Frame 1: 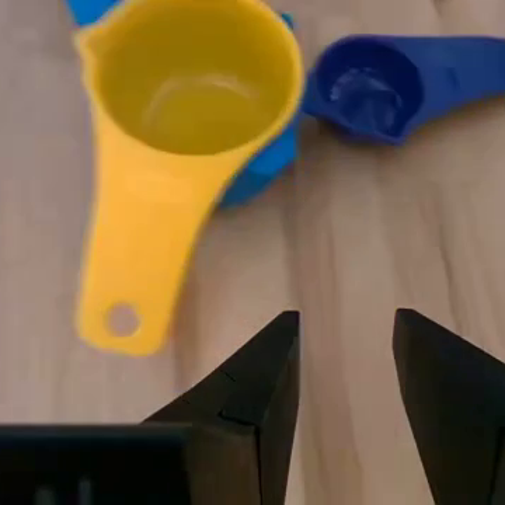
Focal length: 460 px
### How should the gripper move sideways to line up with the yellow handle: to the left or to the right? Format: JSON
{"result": "left"}

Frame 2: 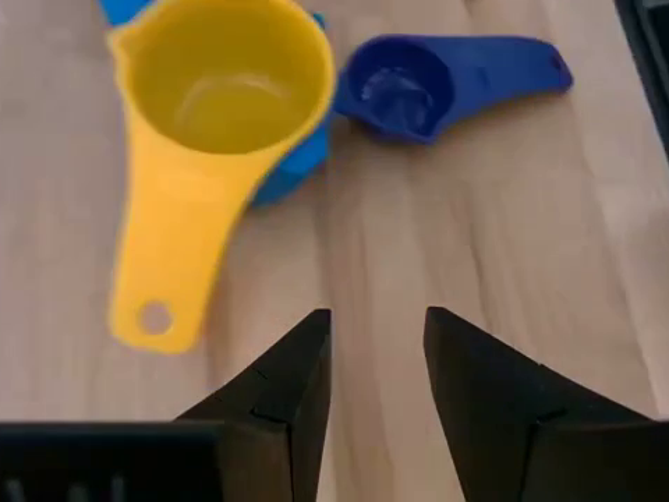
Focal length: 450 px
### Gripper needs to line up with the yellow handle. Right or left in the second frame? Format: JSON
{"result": "left"}

